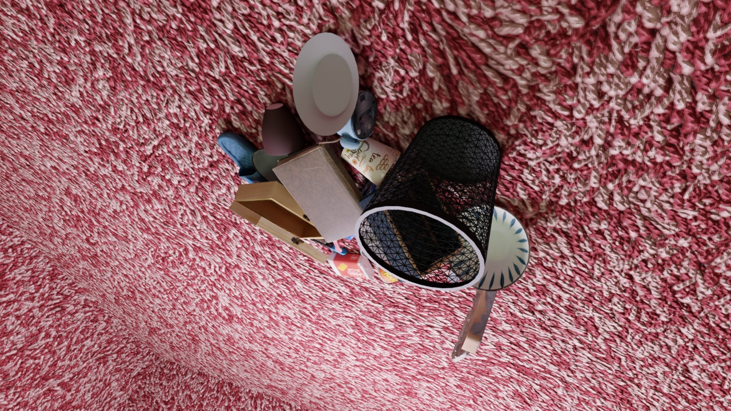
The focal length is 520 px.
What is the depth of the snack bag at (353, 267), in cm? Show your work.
Edge pixels: (328, 263), (372, 267)
Physical size across the line of sight ~ 12.2 cm
Apparent size = sqrt((372 - 328)**2 + (267 - 263)**2) = 44 px
Depth = focal length * physical size / apparent size = 520 * 12.2 / 44 = 144.2 cm
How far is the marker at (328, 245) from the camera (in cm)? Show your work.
Edge pixels: (312, 239), (346, 254)
Physical size across the line of sight ~ 10.2 cm
Apparent size = sqrt((346 - 312)**2 + (254 - 239)**2) = 37 px
Depth = focal length * physical size / apparent size = 520 * 10.2 / 37 = 143.4 cm
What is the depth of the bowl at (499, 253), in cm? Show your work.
Edge pixels: (505, 210), (484, 290)
Physical size across the line of sight ~ 17.1 cm
Apparent size = sqrt((505 - 484)**2 + (290 - 210)**2) = 83 px
Depth = focal length * physical size / apparent size = 520 * 17.1 / 83 = 107.1 cm
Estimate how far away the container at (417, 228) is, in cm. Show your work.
Edge pixels: (423, 168), (423, 286)
Physical size across the line of sight ~ 23.2 cm
Apparent size = 286 - 168 = 118 px
Depth = focal length * physical size / apparent size = 520 * 23.2 / 118 = 102.2 cm
